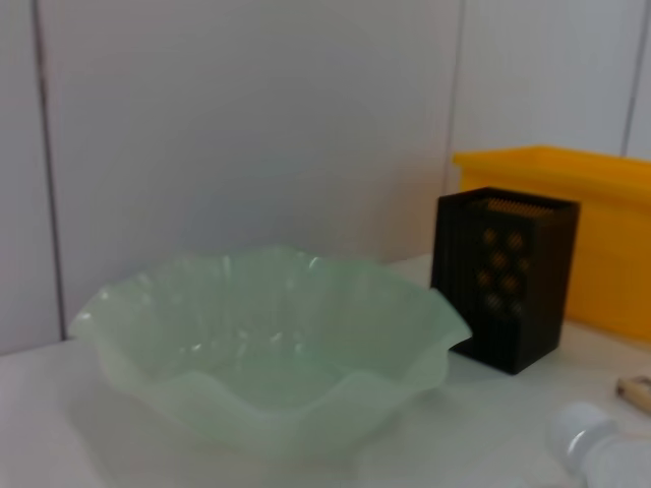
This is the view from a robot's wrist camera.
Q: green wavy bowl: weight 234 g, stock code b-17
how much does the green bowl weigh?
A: 234 g
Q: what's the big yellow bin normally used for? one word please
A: storage
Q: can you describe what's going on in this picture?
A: a pale green translucent bowl with a wavy rim sits on a white surface. to its right are a black box-shaped holder with holes in it and a yellow plastic bin, with part of a white bottle-like item in the lower right corner. the background is plain light-coloured panels, and the whole shot is a bit blurry.
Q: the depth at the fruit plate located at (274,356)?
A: 425 mm
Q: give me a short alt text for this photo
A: a wavy-edged green bowl on a white surface beside a black perforated holder and a yellow bin.
